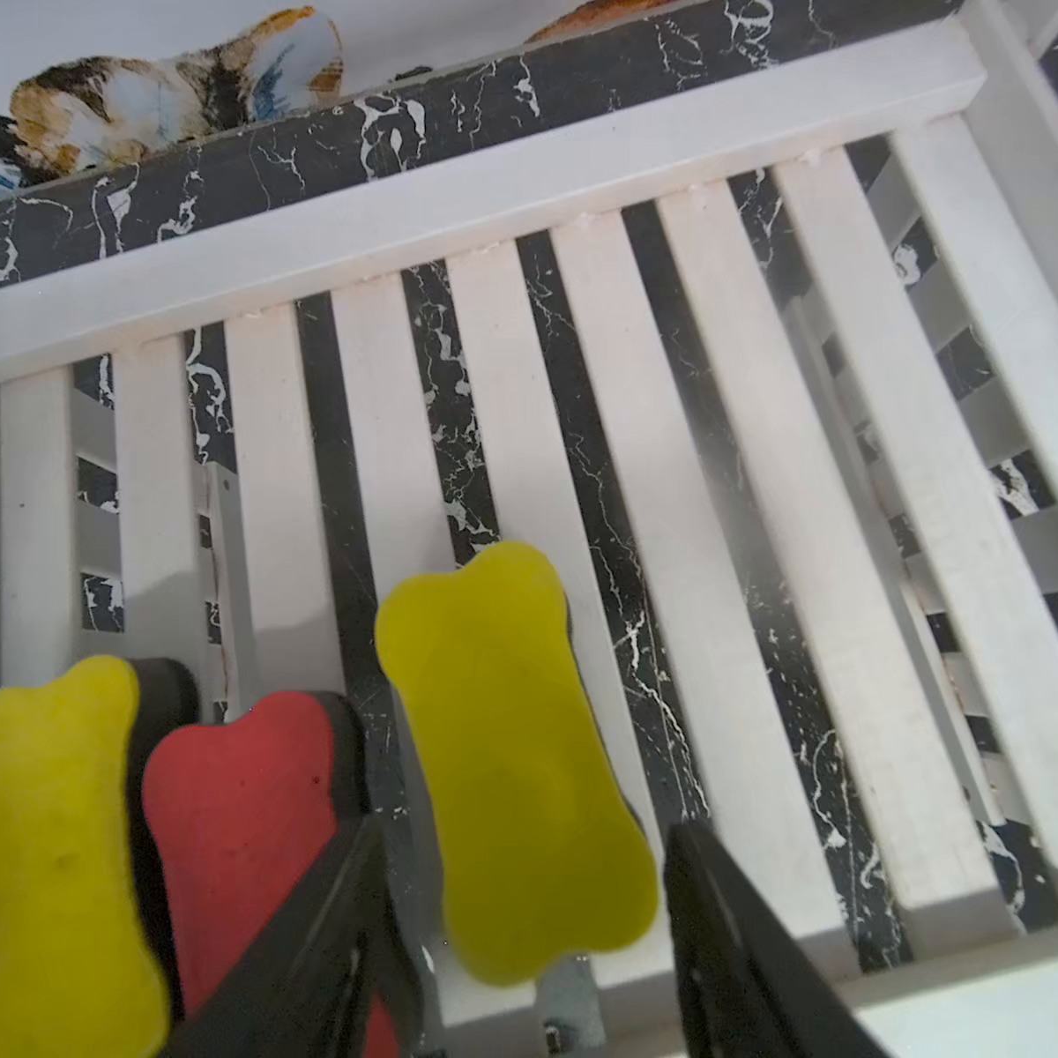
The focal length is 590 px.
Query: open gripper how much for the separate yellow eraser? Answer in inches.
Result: About 1.3 inches.
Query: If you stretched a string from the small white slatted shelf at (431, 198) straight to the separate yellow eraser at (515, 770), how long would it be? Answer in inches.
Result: About 5.1 inches.
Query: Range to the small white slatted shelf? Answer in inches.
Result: About 6.0 inches.
